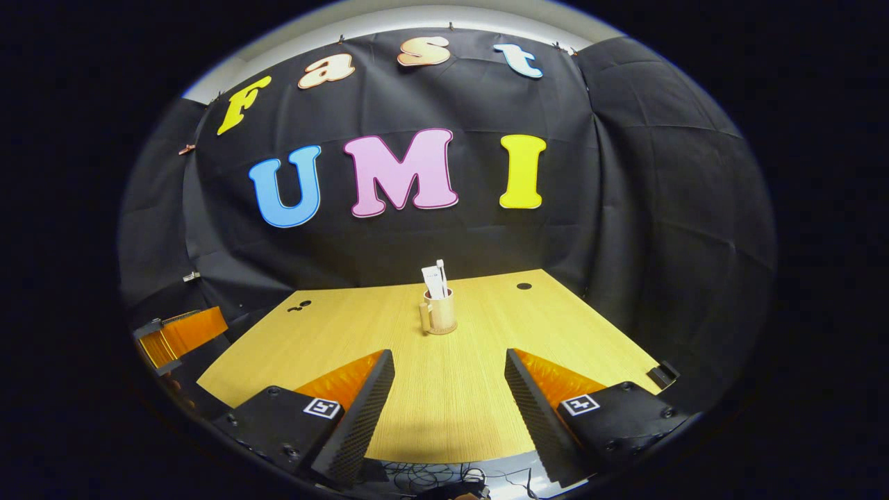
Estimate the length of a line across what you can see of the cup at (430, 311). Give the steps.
Physical span ≈ 8.5 cm
Opposite edges: (419, 313), (453, 310)
Apparent span = √((453 − 419)² + (313 − 310)²) = 34 px
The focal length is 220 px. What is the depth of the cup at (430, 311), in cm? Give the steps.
Distance = focal length × physical span / apparent span = 220 × 8.5 / 34 = 55.0 cm
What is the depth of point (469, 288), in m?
0.793
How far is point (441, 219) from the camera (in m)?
0.759
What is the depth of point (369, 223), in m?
0.732
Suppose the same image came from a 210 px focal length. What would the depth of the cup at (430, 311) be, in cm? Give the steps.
Distance = focal length × physical span / apparent span = 210 × 8.5 / 34 = 52.5 cm
